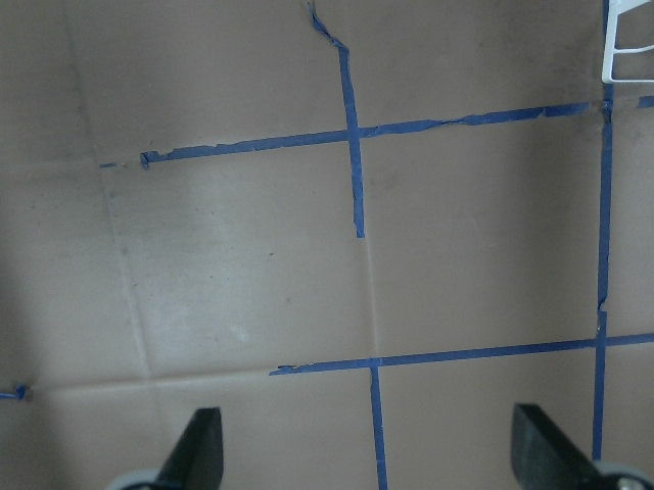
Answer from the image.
### Depth to the spot at pixel column 189, row 346, please. Measure in m. Round it. Format: JSON
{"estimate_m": 0.51}

### What's the distance from my viewpoint to the spot at pixel column 135, row 18, in m? Round it. Format: JSON
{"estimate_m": 0.43}

### Please estimate how far the spot at pixel column 189, row 346 lies from the spot at pixel column 365, row 354. Measure in m. Round it. Format: JSON
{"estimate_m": 0.19}

### Please compute the straight-line distance between the spot at pixel column 189, row 264 and the spot at pixel column 8, row 237. Measure in m. Round it. Format: JSON
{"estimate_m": 0.19}

### What's the z-distance of the spot at pixel column 158, row 344 from the camera, in m? Round it. Format: JSON
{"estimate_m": 0.51}

### Depth of the spot at pixel column 194, row 294 from the viewer, in m? Round it. Format: JSON
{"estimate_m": 0.49}

### Let me know the depth of the spot at pixel column 365, row 354. Measure in m. Round it. Format: JSON
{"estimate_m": 0.50}

